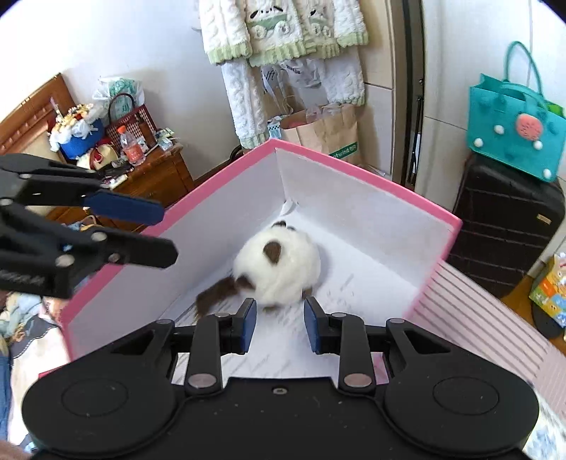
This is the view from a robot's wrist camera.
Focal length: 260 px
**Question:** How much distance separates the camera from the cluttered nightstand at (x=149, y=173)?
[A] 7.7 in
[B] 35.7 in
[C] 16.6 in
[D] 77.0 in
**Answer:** B

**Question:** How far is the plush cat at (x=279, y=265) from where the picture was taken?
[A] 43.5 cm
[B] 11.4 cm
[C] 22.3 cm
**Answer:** C

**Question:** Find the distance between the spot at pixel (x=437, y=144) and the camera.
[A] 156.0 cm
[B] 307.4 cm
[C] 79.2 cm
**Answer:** C

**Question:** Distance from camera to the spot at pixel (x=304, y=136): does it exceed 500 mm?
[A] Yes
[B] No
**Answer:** A

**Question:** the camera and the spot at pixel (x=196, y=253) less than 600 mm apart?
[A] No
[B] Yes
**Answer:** B

